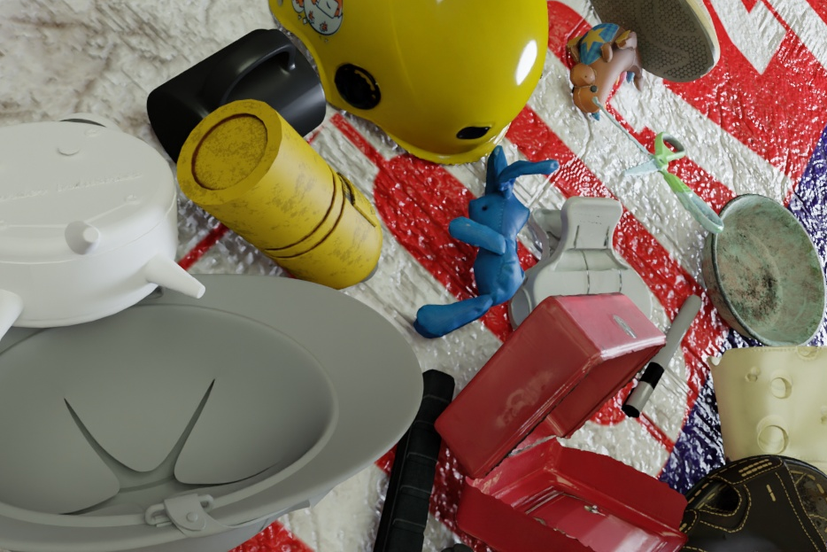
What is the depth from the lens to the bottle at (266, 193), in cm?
52.4
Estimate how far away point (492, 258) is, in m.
0.582
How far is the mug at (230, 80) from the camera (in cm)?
53.2
